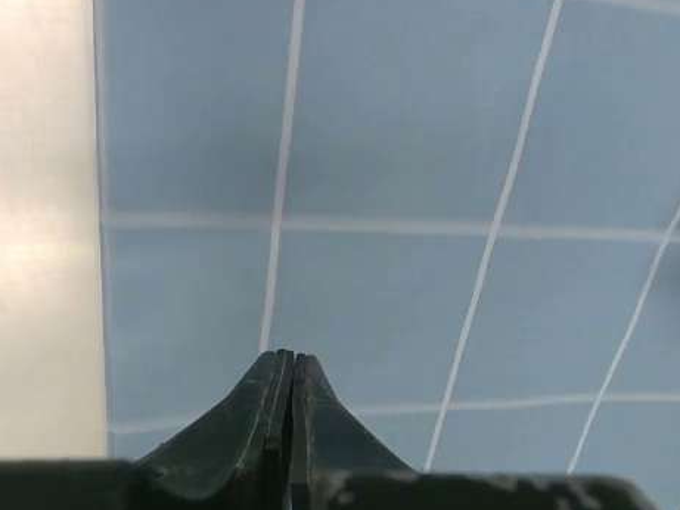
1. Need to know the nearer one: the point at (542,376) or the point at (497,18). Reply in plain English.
The point at (497,18) is closer to the camera.
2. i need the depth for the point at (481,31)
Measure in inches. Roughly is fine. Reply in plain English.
Somewhere near 8 in.
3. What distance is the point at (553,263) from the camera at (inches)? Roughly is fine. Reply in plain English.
About 9 in.
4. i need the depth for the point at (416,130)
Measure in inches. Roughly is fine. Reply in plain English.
It's roughly 8 in from the lens.
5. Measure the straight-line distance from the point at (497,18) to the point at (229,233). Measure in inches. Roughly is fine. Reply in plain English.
Roughly 4 in in a straight line.
